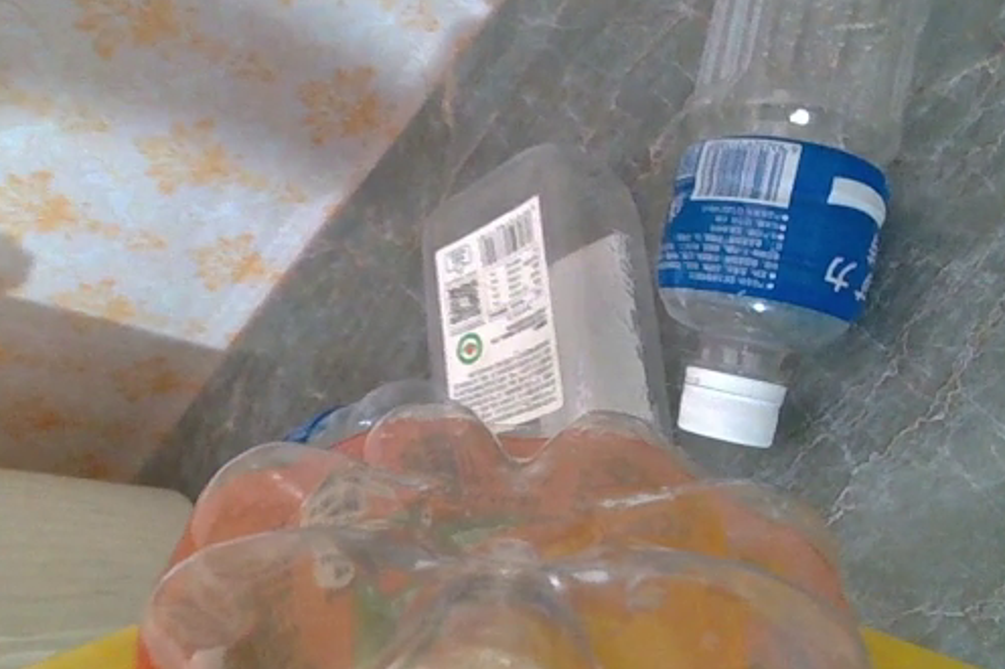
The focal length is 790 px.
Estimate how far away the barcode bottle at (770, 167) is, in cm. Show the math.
Real span ~ 5.9 cm
Edge pixels: (687, 150), (885, 192)
Apparent span = sqrt((885 - 687)**2 + (192 - 150)**2) = 202 px
Distance = focal length * real span / apparent span = 790 * 5.9 / 202 = 23.1 cm
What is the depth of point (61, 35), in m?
0.38
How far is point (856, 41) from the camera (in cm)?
22.1
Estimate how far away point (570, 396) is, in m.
0.27
